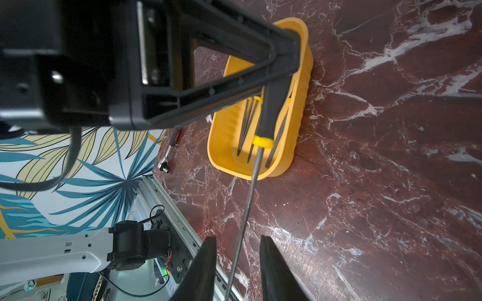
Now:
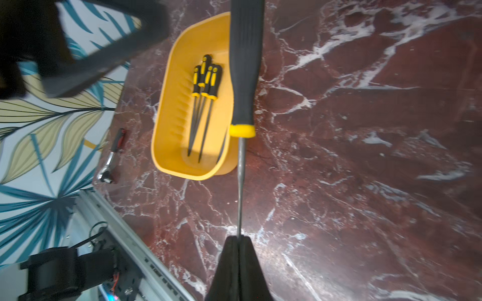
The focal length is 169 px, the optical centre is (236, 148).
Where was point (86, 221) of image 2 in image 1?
[147, 202]
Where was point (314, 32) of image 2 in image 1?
[387, 32]
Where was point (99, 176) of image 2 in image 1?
[159, 166]
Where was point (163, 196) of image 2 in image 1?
[212, 190]
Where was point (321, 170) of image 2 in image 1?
[386, 184]
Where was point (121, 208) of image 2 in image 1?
[175, 195]
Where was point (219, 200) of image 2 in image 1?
[266, 201]
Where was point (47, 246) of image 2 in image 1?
[118, 218]
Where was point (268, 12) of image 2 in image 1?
[330, 13]
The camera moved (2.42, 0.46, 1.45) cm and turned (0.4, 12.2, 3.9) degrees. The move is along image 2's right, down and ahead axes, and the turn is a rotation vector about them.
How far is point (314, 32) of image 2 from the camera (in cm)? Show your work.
Same point in image 1: (387, 32)
Lens distortion: small, but non-square pixels can throw off triangulation
Depth ≈ 25.6 cm
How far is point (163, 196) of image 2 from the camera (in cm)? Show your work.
Same point in image 1: (212, 190)
Lens distortion: small
Corrected for the turn = (212, 190) rotated by (-0.4, -12.2, -3.9) degrees = (177, 196)
Shift in x = 177 - 163 = 14 px
Pixels from centre = 177 - 236 = -59 px
Depth = (focal length * move right - pixels from centre * move ahead) / shift = (169 * 2.42 - (-59) * 1.45) / 14 = (408.98 - (-85.55)) / 14 = 494.53 / 14 = 35.3 cm
